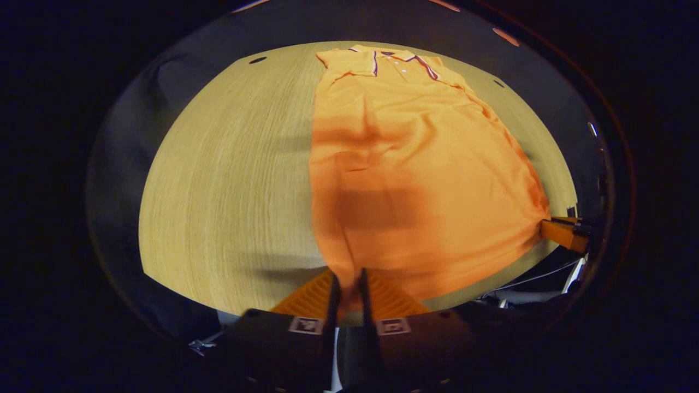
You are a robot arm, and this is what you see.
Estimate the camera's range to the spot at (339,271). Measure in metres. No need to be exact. The spot at (339,271) sits about 0.13 metres away.
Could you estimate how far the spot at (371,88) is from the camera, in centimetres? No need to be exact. Estimated at 21 centimetres.
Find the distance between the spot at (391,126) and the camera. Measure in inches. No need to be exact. 7 inches, roughly.
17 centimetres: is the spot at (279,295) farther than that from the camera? No.
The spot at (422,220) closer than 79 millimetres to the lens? No.
